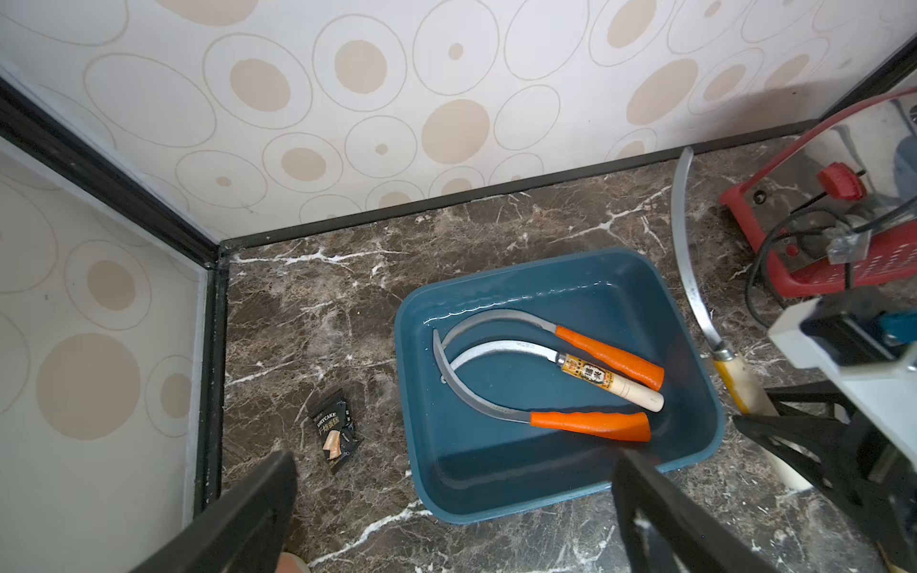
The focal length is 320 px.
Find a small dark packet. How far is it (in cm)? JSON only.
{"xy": [332, 420], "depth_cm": 39.9}
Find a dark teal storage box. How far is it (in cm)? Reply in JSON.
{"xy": [492, 468], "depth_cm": 39.2}
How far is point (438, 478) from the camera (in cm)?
38.1
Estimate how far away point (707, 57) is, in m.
0.470
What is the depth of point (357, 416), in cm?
42.1
